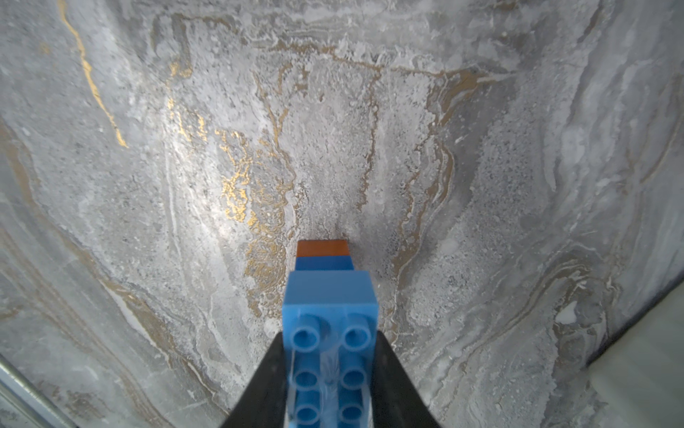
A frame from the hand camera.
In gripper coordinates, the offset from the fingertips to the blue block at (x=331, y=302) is zero centimetres left, three centimetres up and zero centimetres back.
